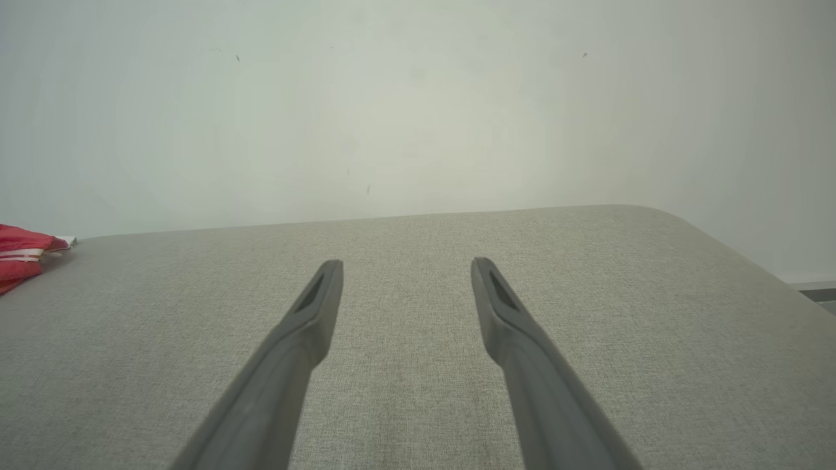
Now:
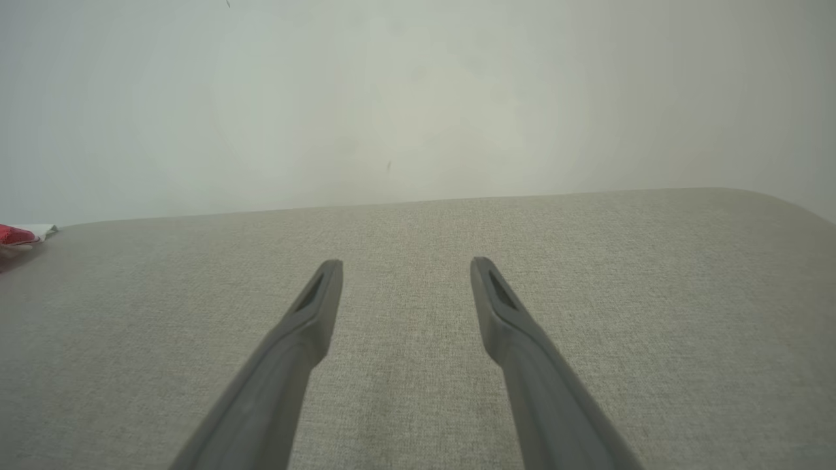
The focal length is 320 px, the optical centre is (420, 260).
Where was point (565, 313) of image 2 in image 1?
hidden
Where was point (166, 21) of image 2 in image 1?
[184, 69]
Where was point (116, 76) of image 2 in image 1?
[135, 111]
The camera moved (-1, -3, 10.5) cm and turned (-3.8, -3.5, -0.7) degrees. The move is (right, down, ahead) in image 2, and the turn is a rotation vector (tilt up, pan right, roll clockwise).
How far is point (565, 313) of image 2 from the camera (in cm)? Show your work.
Same point in image 1: hidden, so can't triangulate
Depth by eye ≈ 19.5 cm
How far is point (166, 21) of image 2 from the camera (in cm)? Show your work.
Same point in image 1: (184, 69)
Lens distortion: too large to triangulate
Depth by eye ≈ 43.6 cm
